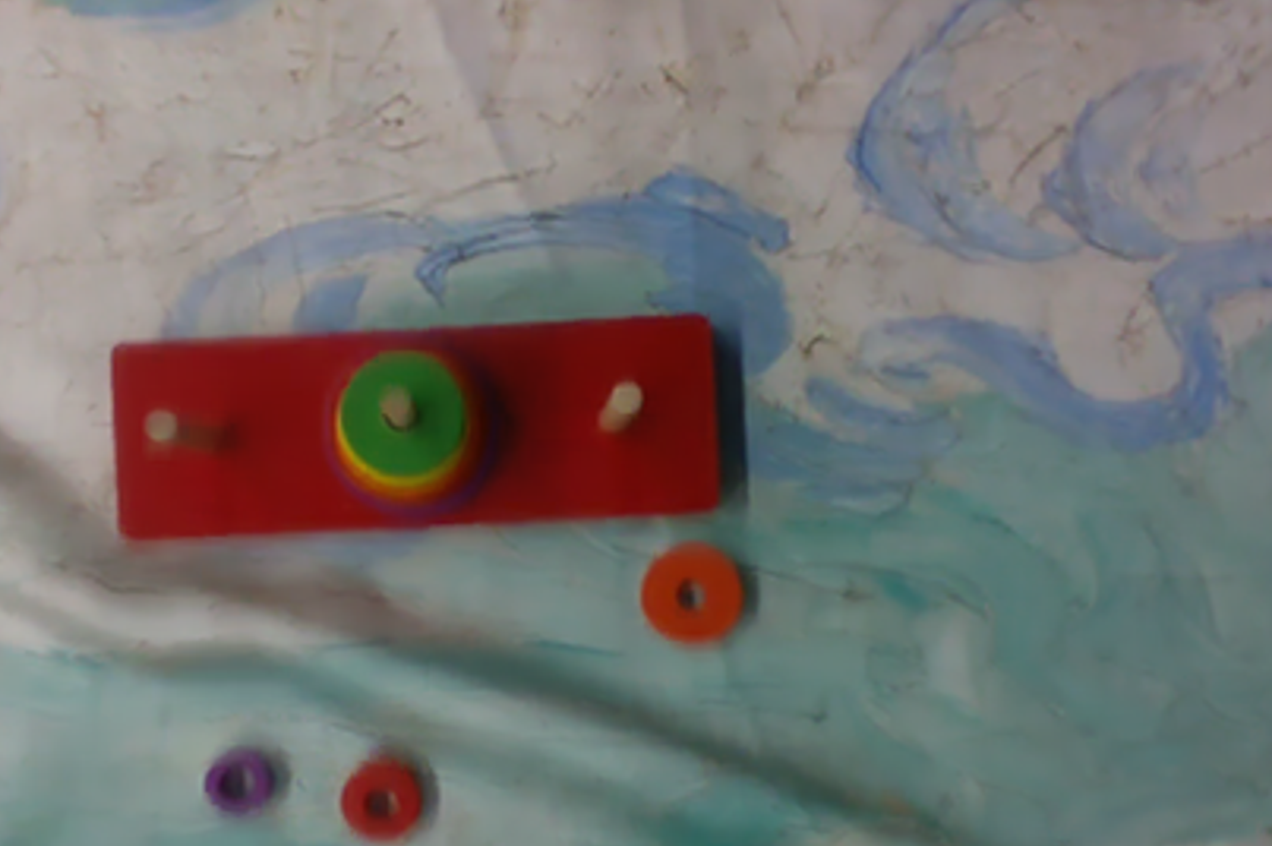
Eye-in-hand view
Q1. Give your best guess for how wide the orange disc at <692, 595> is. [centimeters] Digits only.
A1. 3.0

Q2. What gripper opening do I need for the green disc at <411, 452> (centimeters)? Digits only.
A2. 3.5

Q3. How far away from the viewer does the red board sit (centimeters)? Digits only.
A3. 42.2

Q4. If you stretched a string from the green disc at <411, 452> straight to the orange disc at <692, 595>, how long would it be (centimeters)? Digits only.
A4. 9.9

